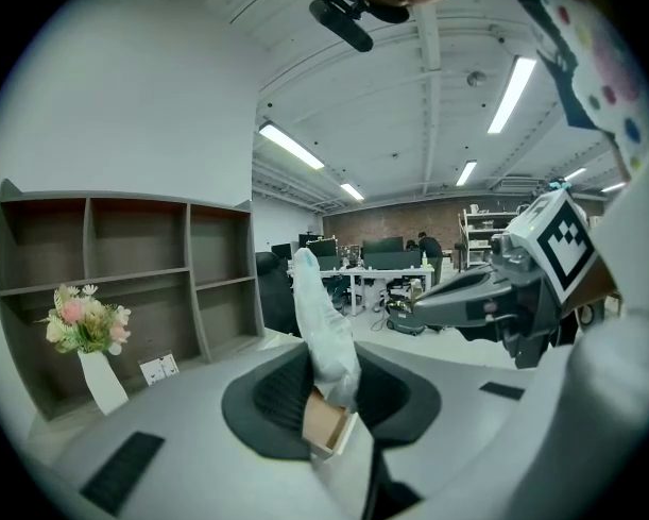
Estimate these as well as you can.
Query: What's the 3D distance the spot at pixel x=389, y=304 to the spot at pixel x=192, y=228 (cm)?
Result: 212.4
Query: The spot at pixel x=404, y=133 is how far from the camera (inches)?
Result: 79.0
